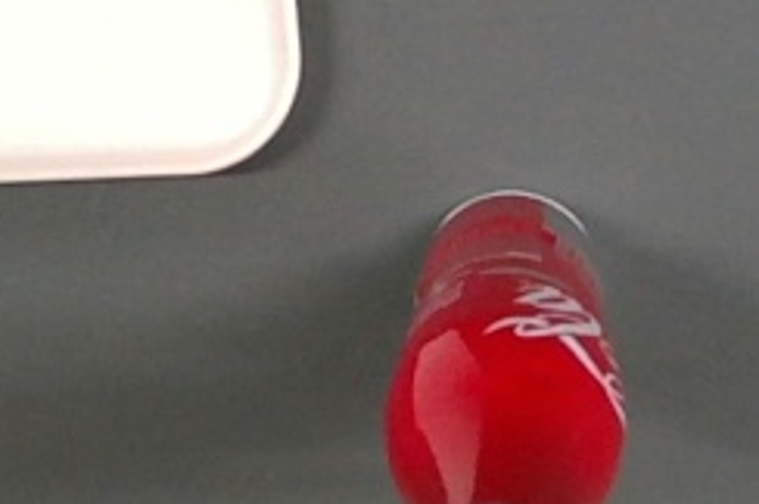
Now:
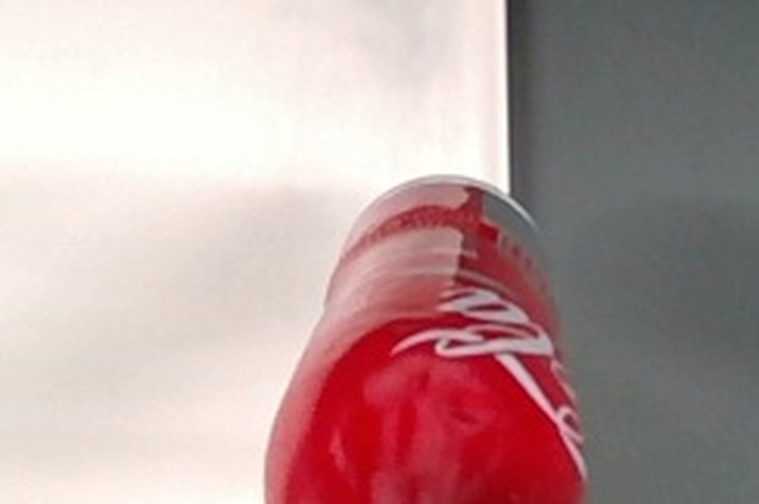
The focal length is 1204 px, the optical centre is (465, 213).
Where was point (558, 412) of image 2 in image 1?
moved
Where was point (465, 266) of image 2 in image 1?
moved
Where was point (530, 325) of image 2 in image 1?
moved
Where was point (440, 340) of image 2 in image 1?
moved
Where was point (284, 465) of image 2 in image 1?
moved
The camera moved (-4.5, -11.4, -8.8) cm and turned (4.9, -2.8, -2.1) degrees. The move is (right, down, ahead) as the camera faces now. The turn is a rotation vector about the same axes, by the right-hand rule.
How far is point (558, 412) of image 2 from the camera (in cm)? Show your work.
Same point in image 1: it moved, so can't triangulate
Depth by eye ≈ 17.5 cm
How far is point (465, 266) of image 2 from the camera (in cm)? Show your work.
Same point in image 1: it moved, so can't triangulate
Depth by eye ≈ 21.1 cm
